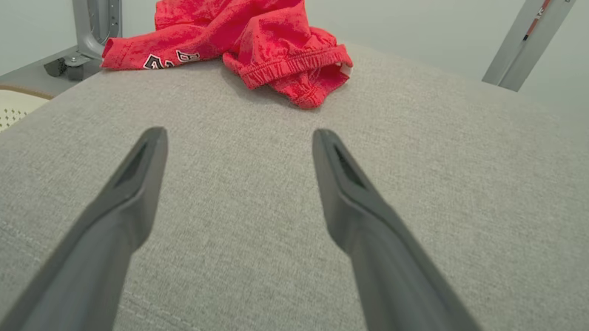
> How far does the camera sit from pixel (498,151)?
about 37.2 cm
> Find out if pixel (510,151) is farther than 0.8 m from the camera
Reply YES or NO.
NO
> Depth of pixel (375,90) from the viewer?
about 41.8 cm
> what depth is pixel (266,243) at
about 24.3 cm
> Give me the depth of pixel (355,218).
about 8.3 cm
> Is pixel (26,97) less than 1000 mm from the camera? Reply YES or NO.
YES
